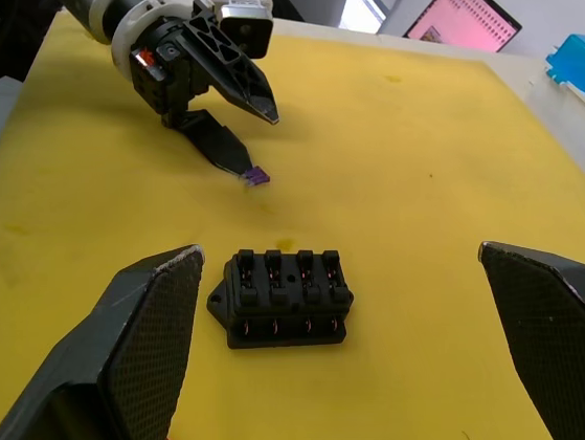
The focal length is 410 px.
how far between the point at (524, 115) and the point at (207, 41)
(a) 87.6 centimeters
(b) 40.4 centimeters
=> b
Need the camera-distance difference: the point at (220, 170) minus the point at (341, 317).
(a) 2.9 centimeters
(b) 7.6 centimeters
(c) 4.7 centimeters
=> b
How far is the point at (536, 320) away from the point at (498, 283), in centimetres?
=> 1.7 centimeters
